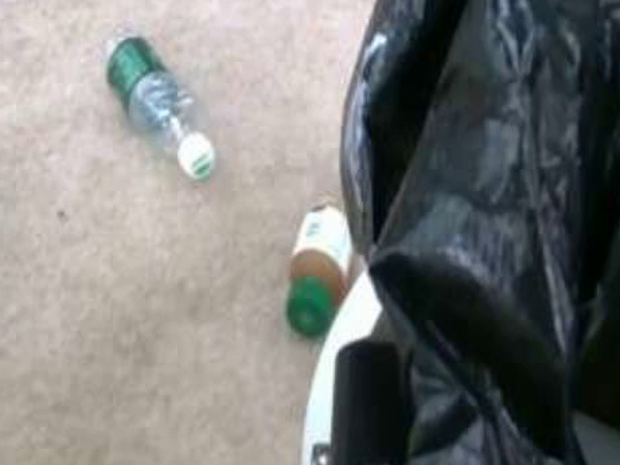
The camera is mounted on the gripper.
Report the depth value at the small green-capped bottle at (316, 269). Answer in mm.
It's 573 mm away.
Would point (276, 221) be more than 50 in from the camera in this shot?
no
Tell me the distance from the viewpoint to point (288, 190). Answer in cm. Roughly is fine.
Somewhere near 72 cm.
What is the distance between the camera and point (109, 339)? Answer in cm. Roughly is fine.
Approximately 58 cm.
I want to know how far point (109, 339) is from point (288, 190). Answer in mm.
229 mm
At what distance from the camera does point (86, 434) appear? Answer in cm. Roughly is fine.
About 52 cm from the camera.
